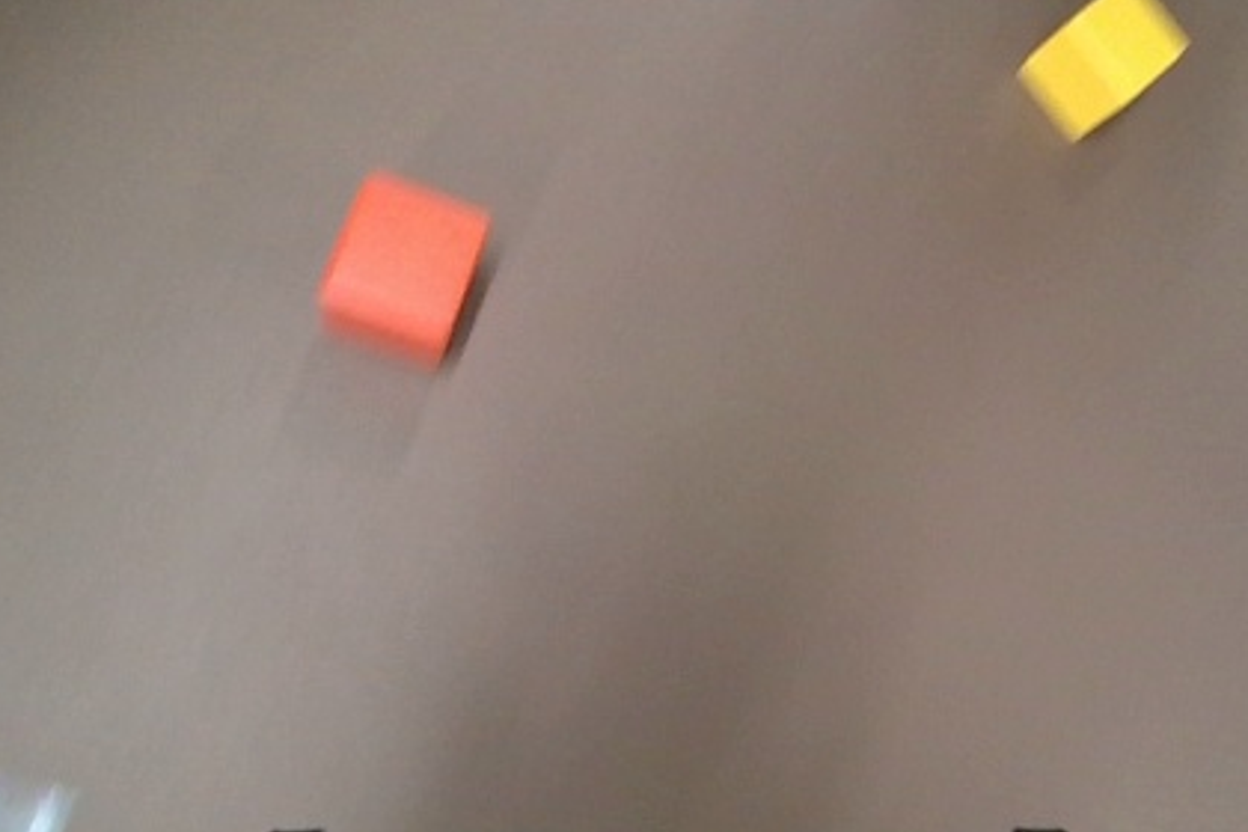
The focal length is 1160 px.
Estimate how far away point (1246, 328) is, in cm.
62.3
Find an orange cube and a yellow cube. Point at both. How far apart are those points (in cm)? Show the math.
Orange cube: at (396, 280), depth ~ 44.3 cm
Yellow cube: at (1115, 49), depth ~ 58.5 cm
Difference across the image ~ 35.1 cm
Depth difference = 58.5 - 44.3 = 14.2 cm
Total distance = sqrt(difference across the image**2 + depth difference**2) = sqrt(35.1**2 + 14.2**2) = 37.9 cm
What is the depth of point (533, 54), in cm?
52.3
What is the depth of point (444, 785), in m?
0.453
